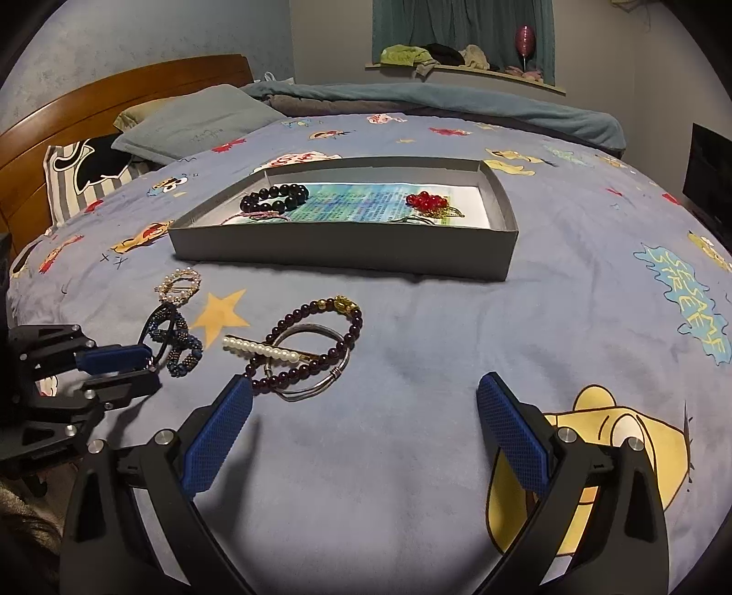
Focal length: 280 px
Estimate the real-world distance between the pearl bar clip @ (260, 348) and the grey tray @ (343, 247).
[A] 81 millimetres
[B] 119 millimetres
A

The grey tray @ (343, 247) and the pearl bar clip @ (260, 348): which of them is farther from the lens?
[A] the grey tray
[B] the pearl bar clip
A

Depth estimate for the spot at (528, 345), please.
[A] 123 millimetres
[B] 203 millimetres
[C] 45 millimetres
[D] 74 millimetres
A

how far apart the rolled blanket @ (435, 105) and the blue cartoon-print bedspread @ (458, 321)
[A] 1151 millimetres
[B] 2213 millimetres
A

Camera distance of the rolled blanket @ (435, 105)?
[A] 1912 millimetres
[B] 925 millimetres
[C] 448 millimetres
[D] 217 millimetres
B

